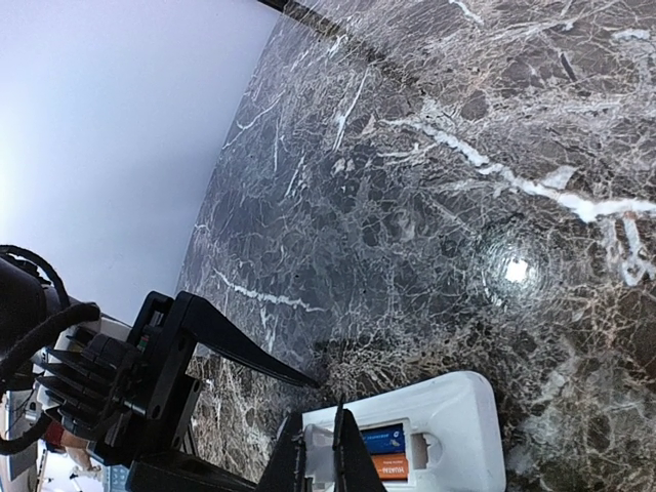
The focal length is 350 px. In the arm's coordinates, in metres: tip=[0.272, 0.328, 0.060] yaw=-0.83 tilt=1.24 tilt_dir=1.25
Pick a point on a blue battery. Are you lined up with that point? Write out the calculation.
Blue battery: pixel (383, 440)
Spot straight below the gripper: (395, 422)
Offset right in the picture ≈ -0.004 m
Offset up in the picture ≈ -0.006 m
Picture right, in the arm's axes = (cos(yaw), sin(yaw)) = (cos(-0.83), sin(-0.83)) = (0.675, -0.738)
Picture up, in the arm's axes = (-sin(yaw), cos(yaw)) = (0.738, 0.675)
Move = offset right × picture right + offset up × picture up = -0.004 × (0.675, -0.738) + (-0.006) × (0.738, 0.675) = (-0.007, -0.001) m
Goal = tip + move = (0.272, 0.328) + (-0.007, -0.001) = (0.265, 0.327) m
Length of the move = √((-0.007)² + (-0.001)²) = 0.007 m
Lined up (within 0.02 m)? 0.007 < 0.02, so yes
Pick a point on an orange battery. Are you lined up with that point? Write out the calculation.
Orange battery: pixel (391, 465)
Spot straight below the gripper: (395, 422)
Offset right in the picture ≈ -0.001 m
Offset up in the picture ≈ -0.016 m
Picture right, in the arm's axes = (cos(yaw), sin(yaw)) = (cos(-0.83), sin(-0.83)) = (0.675, -0.738)
Picture up, in the arm's axes = (-sin(yaw), cos(yaw)) = (0.738, 0.675)
Move = offset right × picture right + offset up × picture up = -0.001 × (0.675, -0.738) + (-0.016) × (0.738, 0.675) = (-0.012, -0.010) m
Goal = tip + move = (0.272, 0.328) + (-0.012, -0.010) = (0.260, 0.318) m
Length of the move = √((-0.012)² + (-0.010)²) = 0.016 m
Lined up (within 0.02 m)? 0.016 < 0.02, so yes
